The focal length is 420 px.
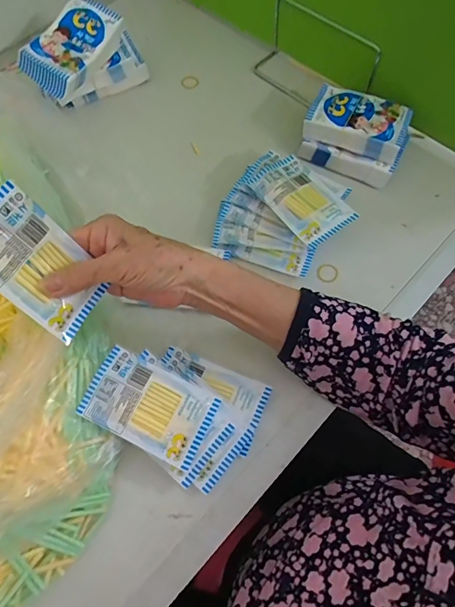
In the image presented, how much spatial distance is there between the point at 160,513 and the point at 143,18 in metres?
0.635

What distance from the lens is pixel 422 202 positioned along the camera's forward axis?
469 mm

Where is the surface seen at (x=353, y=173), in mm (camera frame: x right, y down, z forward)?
(141, -146, 469)

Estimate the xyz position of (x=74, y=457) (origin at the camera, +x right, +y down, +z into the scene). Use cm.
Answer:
(-12.6, 12.6, 33.8)

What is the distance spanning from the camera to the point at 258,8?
0.693 meters

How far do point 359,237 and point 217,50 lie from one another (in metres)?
0.333

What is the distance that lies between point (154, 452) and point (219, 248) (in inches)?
8.35

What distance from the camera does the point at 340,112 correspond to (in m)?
0.454

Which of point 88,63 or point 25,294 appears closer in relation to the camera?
point 25,294

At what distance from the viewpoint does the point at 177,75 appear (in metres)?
0.554

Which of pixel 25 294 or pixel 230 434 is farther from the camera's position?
pixel 230 434

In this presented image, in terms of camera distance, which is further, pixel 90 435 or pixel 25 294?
pixel 90 435

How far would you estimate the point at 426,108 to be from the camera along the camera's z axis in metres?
0.446

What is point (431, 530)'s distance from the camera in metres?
0.276

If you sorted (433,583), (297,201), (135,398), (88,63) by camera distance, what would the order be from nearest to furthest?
(433,583)
(135,398)
(297,201)
(88,63)

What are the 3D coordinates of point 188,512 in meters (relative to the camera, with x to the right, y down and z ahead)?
(-0.033, 0.176, 0.348)

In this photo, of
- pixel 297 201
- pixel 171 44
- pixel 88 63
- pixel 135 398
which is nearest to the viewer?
pixel 135 398

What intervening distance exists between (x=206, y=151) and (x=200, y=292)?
9.45 inches

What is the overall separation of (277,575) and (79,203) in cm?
40.8

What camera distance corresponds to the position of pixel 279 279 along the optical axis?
432 millimetres

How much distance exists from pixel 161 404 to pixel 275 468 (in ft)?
0.372

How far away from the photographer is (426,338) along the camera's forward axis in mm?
335

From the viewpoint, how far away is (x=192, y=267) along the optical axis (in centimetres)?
32.3
